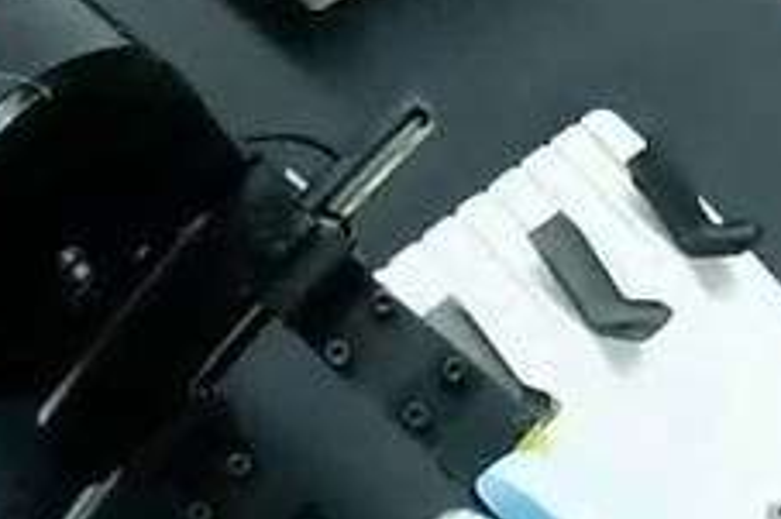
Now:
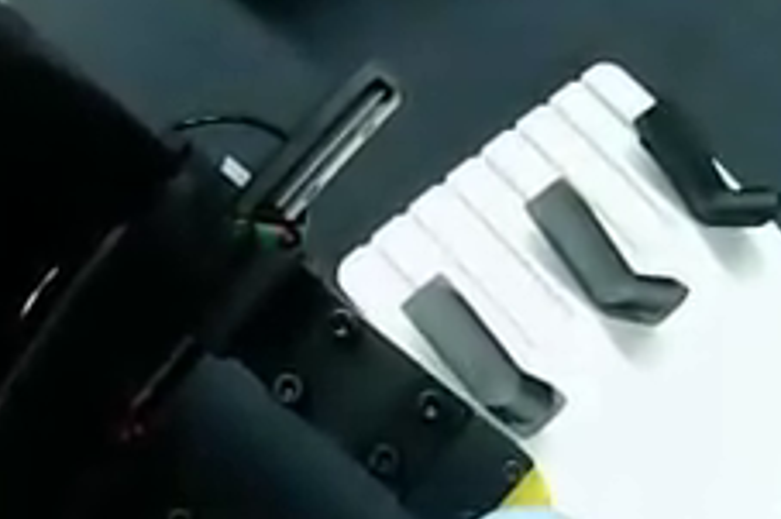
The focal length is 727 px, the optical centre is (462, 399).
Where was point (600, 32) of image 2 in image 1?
[599, 79]
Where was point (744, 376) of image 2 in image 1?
[726, 391]
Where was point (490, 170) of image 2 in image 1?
[496, 204]
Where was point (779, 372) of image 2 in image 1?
[757, 388]
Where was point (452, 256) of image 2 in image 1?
[461, 280]
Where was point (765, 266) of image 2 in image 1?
[743, 292]
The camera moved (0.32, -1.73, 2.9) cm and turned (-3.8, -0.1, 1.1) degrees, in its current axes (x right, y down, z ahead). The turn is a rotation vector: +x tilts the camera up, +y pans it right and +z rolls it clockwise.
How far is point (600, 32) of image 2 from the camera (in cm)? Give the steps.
Match in image 1: (599, 79)
Lens distortion: too large to triangulate
Depth by eye ≈ 31.4 cm
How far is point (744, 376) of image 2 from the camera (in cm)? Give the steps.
Match in image 1: (726, 391)
Lens distortion: too large to triangulate
Depth by eye ≈ 28.3 cm
